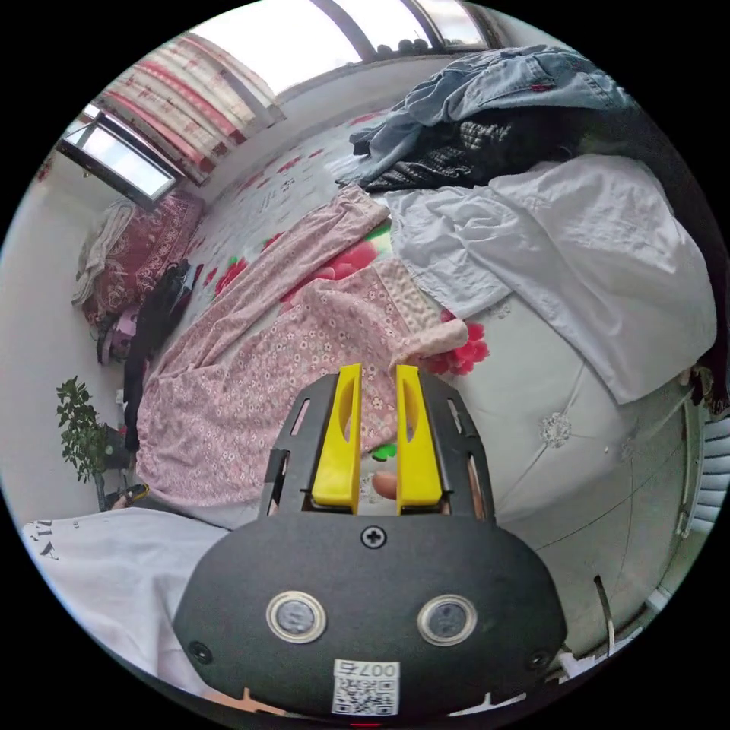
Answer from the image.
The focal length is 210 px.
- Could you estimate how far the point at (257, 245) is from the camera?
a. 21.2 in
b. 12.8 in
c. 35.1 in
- a. 21.2 in
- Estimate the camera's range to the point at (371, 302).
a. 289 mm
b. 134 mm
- a. 289 mm
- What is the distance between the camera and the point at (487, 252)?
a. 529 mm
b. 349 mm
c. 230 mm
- c. 230 mm
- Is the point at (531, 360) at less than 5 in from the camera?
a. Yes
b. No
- b. No
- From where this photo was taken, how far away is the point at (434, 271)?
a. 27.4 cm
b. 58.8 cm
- a. 27.4 cm
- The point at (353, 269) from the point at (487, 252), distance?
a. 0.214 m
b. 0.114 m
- a. 0.214 m
